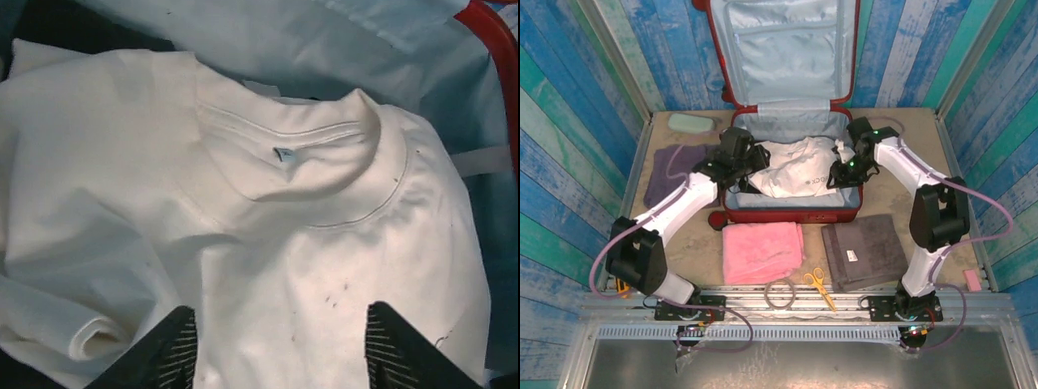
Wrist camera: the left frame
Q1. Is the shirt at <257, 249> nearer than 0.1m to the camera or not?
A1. No.

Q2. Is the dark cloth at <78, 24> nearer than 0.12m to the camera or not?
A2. No.

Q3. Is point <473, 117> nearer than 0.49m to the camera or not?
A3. Yes.

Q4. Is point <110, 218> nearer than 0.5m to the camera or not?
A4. Yes.

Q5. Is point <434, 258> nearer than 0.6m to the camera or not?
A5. Yes.

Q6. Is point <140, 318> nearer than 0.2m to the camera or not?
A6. Yes.

